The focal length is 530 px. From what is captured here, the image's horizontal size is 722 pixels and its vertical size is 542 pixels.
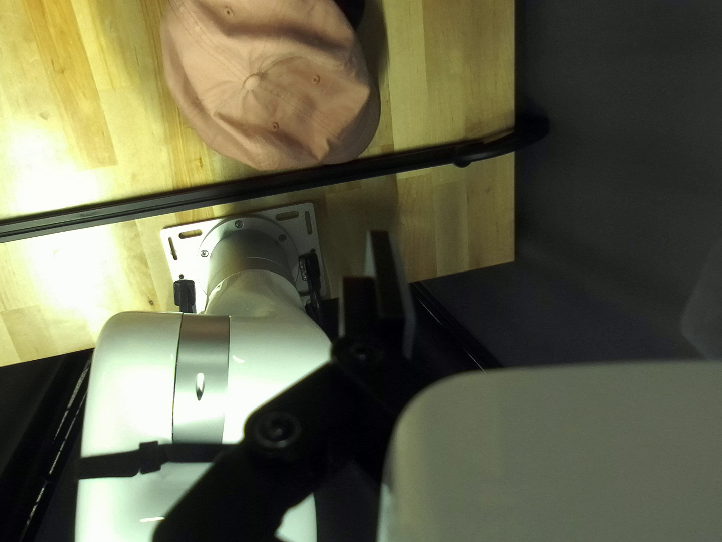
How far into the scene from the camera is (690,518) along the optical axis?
0.198 feet

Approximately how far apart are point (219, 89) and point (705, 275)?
0.394 m

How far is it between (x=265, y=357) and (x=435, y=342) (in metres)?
0.735

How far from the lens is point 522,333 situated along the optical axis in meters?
0.816

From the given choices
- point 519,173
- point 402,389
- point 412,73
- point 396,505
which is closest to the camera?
point 396,505

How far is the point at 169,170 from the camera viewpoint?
0.603 metres

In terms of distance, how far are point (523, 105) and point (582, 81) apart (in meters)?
0.116

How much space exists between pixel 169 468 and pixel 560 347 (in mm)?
548

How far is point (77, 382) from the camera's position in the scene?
123.5 centimetres

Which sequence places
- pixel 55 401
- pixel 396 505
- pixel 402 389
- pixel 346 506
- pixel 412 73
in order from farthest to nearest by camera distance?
pixel 55 401
pixel 346 506
pixel 412 73
pixel 402 389
pixel 396 505

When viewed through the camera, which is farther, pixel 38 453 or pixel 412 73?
pixel 38 453

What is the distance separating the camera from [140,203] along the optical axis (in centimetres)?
59.8

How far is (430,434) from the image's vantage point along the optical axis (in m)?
0.070

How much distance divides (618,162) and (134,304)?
568 mm

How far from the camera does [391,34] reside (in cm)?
61.3

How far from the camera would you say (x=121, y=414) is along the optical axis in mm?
334

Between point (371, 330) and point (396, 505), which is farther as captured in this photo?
point (371, 330)

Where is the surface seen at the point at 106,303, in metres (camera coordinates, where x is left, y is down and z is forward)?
(0.320, 0.041, 0.640)

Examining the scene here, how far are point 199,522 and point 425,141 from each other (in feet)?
2.070

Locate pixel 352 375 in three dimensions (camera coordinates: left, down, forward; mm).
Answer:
(2, 19, 97)

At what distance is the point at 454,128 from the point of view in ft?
2.203

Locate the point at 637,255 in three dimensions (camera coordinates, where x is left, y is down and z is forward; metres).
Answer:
(-0.271, -0.015, 0.549)
